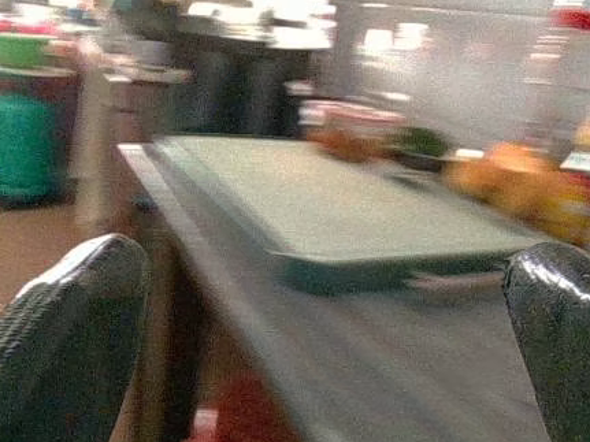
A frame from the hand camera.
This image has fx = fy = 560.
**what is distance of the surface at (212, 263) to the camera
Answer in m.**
0.43 m

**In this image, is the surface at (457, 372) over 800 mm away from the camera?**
No

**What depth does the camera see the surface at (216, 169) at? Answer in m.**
0.62 m

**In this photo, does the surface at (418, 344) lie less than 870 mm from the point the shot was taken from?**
Yes

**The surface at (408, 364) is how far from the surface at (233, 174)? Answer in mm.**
333 mm

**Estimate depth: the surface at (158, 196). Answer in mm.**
561 mm

